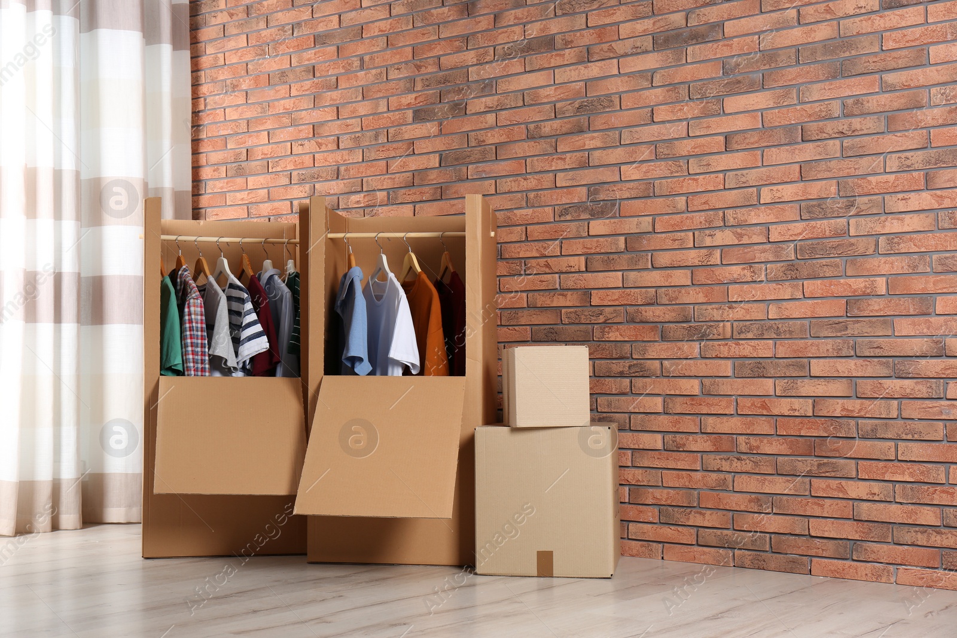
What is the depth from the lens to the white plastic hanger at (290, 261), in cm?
338.1
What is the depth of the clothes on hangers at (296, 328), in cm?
333.2
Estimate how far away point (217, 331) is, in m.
3.23
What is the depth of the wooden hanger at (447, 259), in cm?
323.2
